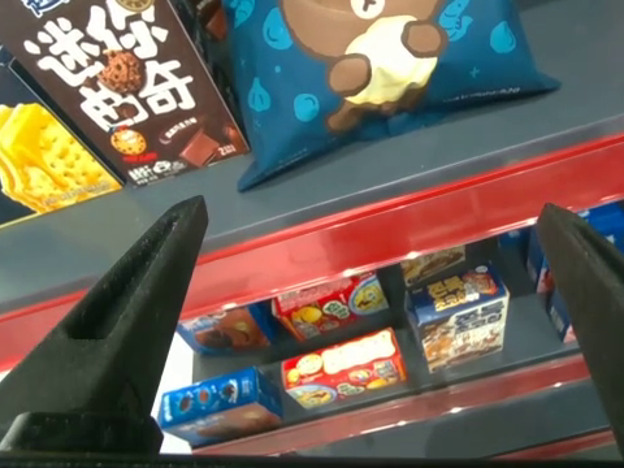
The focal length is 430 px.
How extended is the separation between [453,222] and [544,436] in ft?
1.580

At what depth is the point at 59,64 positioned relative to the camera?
0.236 m

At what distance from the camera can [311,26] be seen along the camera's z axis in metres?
0.215

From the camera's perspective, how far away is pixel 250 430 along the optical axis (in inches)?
22.73

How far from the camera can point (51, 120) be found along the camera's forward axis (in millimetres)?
266

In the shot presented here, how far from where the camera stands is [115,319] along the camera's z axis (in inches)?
3.59

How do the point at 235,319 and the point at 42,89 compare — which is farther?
the point at 235,319

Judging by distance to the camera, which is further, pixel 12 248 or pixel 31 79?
pixel 12 248

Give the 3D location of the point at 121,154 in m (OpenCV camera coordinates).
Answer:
(-0.122, -0.052, 0.285)

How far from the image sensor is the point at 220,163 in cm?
29.8

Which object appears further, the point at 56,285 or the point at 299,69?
the point at 56,285

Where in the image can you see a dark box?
(117, 78)

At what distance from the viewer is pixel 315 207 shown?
25.1cm

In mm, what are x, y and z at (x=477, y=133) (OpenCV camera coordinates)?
(99, -60, 248)

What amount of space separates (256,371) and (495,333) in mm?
300

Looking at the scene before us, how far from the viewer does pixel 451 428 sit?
581 millimetres

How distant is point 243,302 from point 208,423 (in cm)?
34.4

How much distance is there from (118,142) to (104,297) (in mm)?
214

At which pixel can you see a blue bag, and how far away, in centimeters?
(376, 52), 21.3 centimeters
